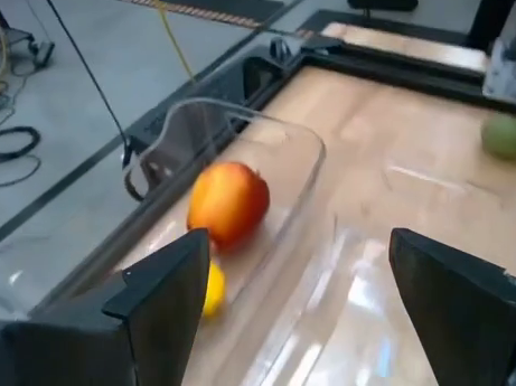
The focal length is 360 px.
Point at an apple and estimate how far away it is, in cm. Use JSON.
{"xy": [230, 205], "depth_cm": 33.1}
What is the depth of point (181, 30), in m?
2.715
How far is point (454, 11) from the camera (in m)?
2.698
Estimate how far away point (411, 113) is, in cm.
53.5
